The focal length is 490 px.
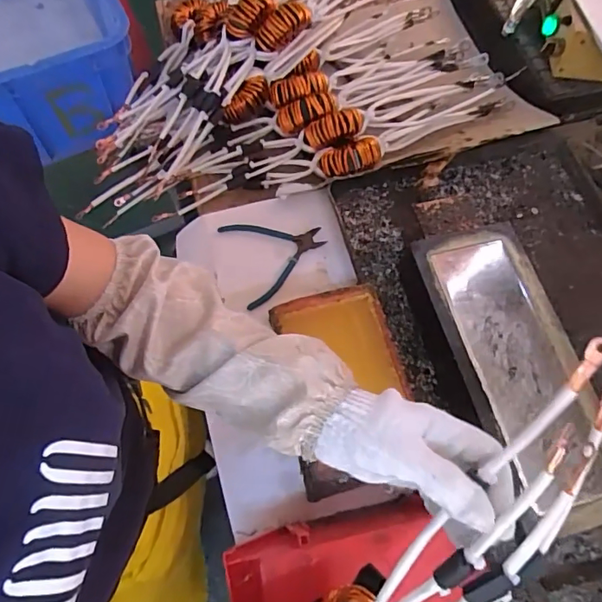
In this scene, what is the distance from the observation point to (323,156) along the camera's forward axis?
27.61 inches

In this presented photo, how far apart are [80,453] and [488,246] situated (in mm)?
525

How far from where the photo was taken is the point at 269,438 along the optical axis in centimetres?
36.1

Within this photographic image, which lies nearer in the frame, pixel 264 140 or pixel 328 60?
pixel 264 140

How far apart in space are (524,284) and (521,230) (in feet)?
0.529

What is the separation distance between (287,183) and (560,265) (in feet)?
1.338

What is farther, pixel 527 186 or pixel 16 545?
pixel 527 186

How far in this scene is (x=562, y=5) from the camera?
726 millimetres

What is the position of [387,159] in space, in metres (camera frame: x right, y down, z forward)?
(0.129, -0.214, 0.723)

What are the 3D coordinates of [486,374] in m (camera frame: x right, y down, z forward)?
(0.208, 0.079, 0.578)

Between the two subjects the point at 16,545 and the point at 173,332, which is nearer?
the point at 16,545

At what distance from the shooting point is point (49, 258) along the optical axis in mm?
308

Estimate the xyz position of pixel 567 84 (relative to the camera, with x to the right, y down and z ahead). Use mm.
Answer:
(417, -343, 760)

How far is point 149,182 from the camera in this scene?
28.48 inches

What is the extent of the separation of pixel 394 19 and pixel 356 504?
2.449 ft

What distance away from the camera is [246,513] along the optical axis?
1.894 feet

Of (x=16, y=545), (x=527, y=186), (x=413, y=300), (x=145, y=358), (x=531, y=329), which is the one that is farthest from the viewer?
(x=527, y=186)

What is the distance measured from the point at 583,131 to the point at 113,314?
80.3cm

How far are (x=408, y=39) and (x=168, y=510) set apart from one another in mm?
806

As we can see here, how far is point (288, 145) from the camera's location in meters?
0.717

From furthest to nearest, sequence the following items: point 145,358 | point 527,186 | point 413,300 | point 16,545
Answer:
1. point 527,186
2. point 413,300
3. point 145,358
4. point 16,545

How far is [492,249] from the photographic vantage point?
2.028 ft

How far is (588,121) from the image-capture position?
2.677 ft
